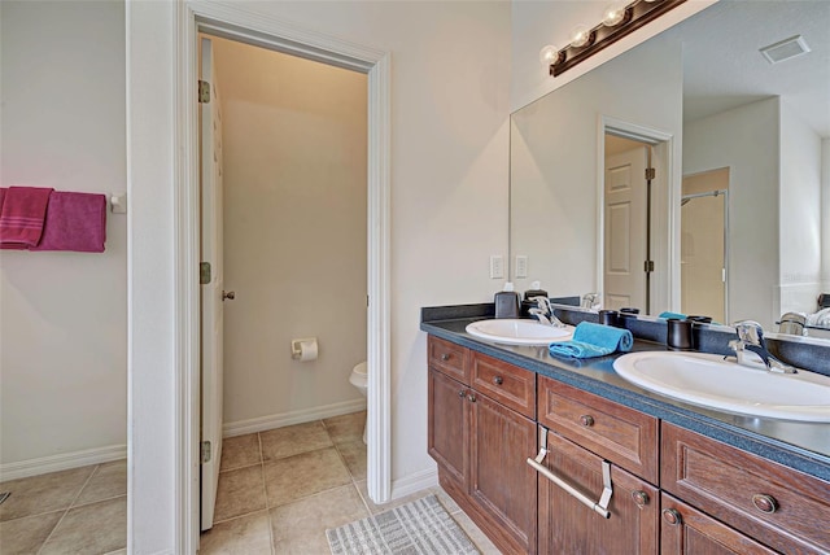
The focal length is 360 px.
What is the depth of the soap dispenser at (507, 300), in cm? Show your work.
Opposite edges: (507, 281), (507, 318)
True size ≈ 19.4 cm
Size in the image = 318 - 281 = 37 px
Distance = focal length · true size / size in the image = 360 · 19.4 / 37 = 188.8 cm
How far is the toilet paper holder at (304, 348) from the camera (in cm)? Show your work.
Opposite edges: (291, 349), (318, 349)
True size ≈ 19.3 cm
Size in the image = 318 - 291 = 27 px
Distance = focal length · true size / size in the image = 360 · 19.3 / 27 = 257.3 cm
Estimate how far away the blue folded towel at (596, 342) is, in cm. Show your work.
Opposite edges: (549, 344), (633, 344)
True size ≈ 27.6 cm
Size in the image = 633 - 549 = 84 px
Distance = focal length · true size / size in the image = 360 · 27.6 / 84 = 118.3 cm
